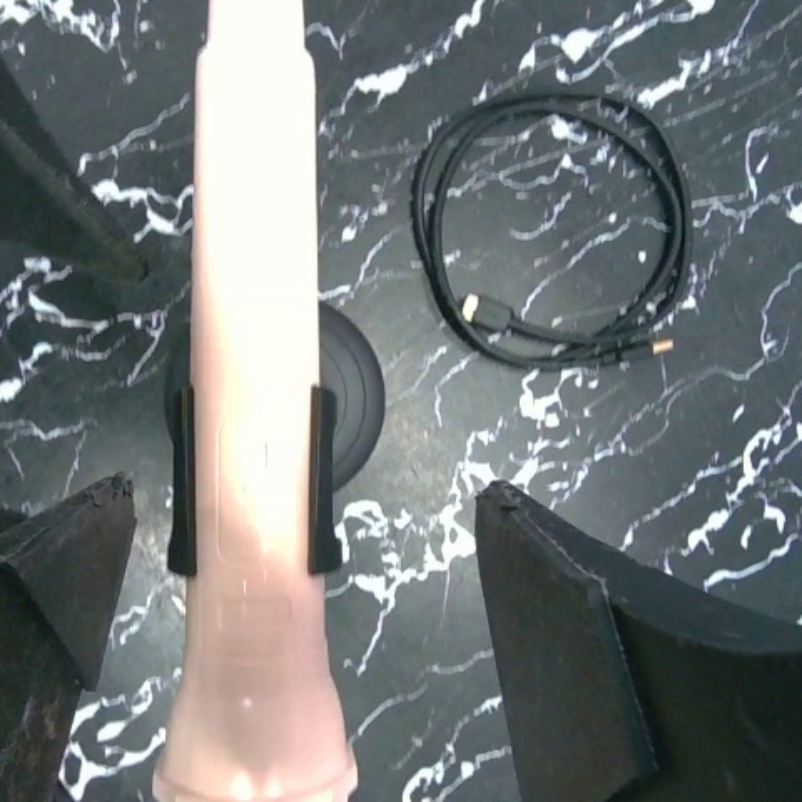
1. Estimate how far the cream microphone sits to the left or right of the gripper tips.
Something like 1.0 cm left.
